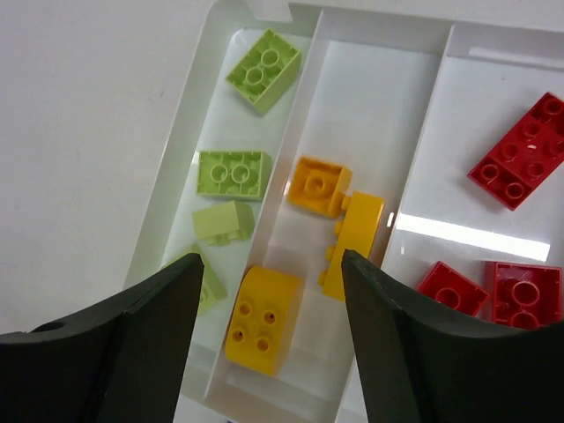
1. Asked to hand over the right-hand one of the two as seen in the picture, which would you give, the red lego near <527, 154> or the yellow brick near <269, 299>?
the red lego
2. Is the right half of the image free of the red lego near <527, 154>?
no
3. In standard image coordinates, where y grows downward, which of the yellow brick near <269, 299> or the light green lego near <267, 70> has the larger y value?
the yellow brick
